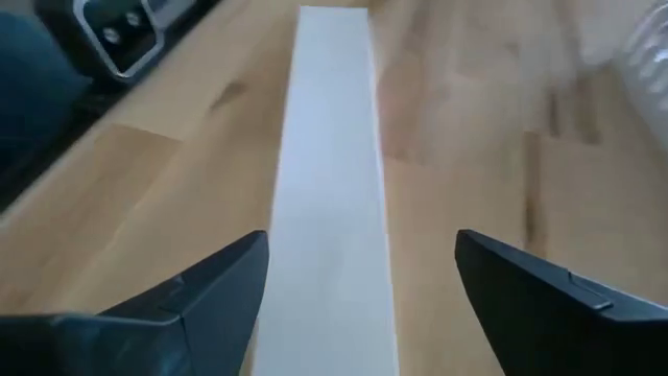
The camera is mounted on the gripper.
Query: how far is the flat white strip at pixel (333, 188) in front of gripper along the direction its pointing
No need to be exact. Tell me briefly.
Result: 5 cm along the approach axis.
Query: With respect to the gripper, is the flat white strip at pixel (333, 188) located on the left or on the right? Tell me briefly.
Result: My answer: left.
